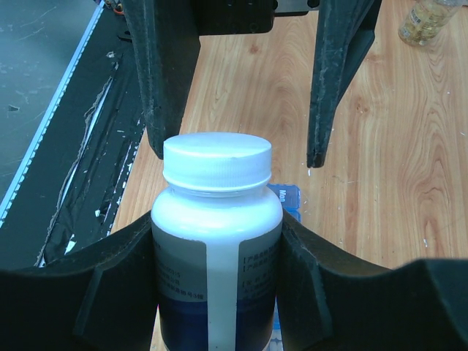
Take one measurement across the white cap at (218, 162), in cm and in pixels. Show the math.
Real size ≈ 3.6 cm
Edges: (164, 162), (270, 162)
Size in pixels = 270 - 164 = 106 px
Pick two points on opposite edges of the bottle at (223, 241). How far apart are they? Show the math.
Real size ≈ 4.3 cm
Edges: (154, 241), (278, 241)
Size in pixels = 278 - 154 = 124 px
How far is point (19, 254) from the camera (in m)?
0.297
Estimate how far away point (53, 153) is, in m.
0.338
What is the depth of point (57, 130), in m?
0.349
